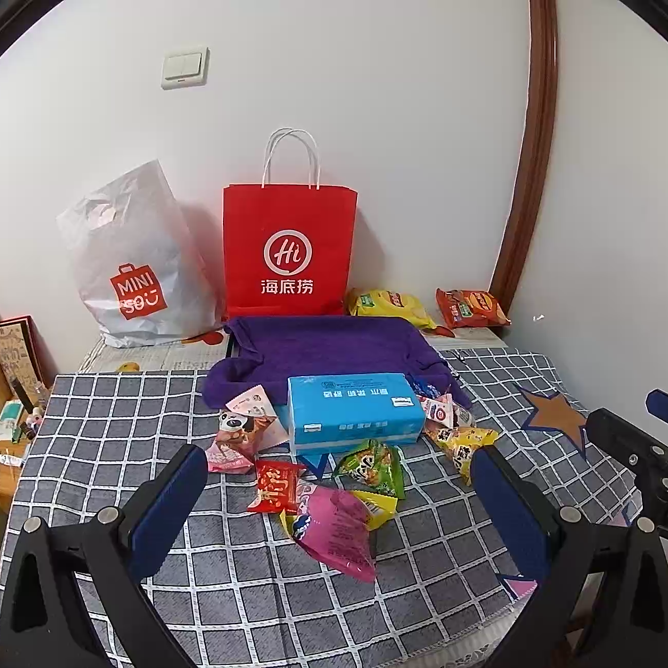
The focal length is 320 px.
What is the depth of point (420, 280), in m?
0.749
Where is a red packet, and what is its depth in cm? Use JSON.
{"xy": [275, 476], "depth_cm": 30.2}
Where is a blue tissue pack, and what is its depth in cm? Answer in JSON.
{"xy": [332, 411], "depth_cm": 34.7}
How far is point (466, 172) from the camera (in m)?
0.600
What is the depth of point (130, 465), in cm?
29.9
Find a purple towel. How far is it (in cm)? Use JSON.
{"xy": [278, 346], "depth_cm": 54.9}
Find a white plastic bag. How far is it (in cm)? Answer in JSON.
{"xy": [138, 265], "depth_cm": 42.3}
